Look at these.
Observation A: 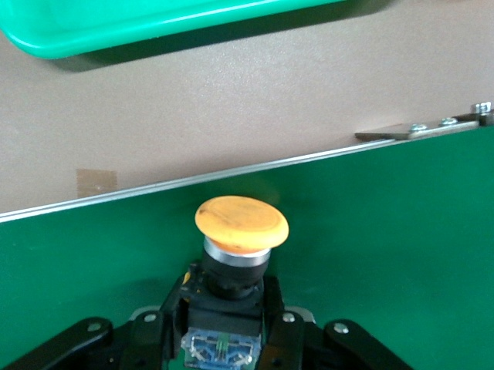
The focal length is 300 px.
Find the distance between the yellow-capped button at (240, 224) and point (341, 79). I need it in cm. 13.1 cm
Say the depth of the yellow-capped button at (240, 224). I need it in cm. 12.4 cm
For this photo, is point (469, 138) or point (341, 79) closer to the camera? point (469, 138)
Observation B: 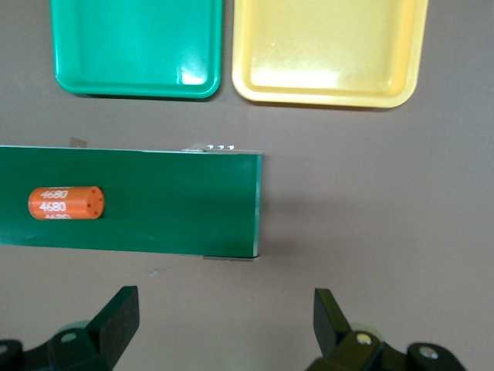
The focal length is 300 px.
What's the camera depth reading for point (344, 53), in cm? 44.7 cm
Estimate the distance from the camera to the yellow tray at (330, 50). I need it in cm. 44.8 cm
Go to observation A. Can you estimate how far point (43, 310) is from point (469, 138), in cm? 22.9 cm
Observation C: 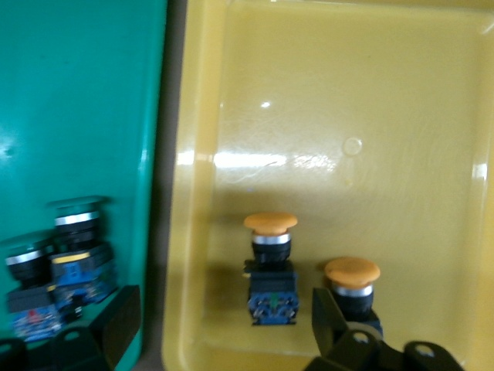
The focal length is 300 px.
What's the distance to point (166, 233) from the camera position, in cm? 24.2 cm
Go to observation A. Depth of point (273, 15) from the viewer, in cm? 19.1 cm
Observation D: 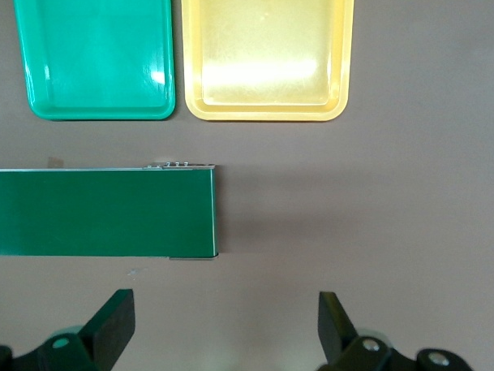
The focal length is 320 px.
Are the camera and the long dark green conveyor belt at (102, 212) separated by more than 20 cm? yes
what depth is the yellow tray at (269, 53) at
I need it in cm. 51.9 cm
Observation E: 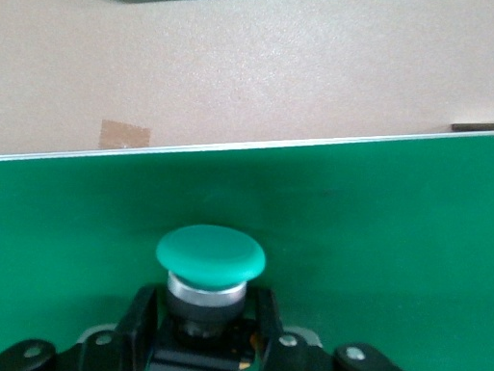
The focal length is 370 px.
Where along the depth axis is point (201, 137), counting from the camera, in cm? 21.5 cm
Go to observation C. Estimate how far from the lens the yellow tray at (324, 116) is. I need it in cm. 23.7 cm
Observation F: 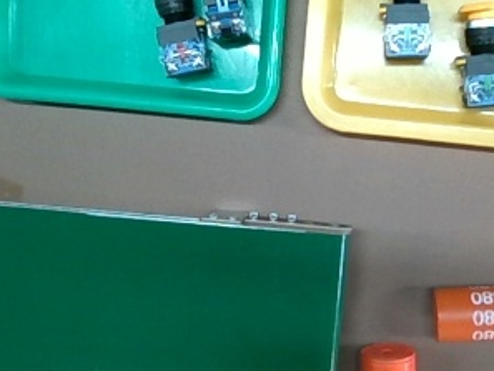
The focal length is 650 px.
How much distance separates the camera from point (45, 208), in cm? 51.8 cm
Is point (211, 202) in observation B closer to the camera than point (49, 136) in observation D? yes
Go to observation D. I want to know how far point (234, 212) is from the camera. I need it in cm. 58.3 cm
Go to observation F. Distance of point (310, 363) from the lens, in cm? 49.2 cm
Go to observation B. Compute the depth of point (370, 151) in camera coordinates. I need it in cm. 47.0 cm
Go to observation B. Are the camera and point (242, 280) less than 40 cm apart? no
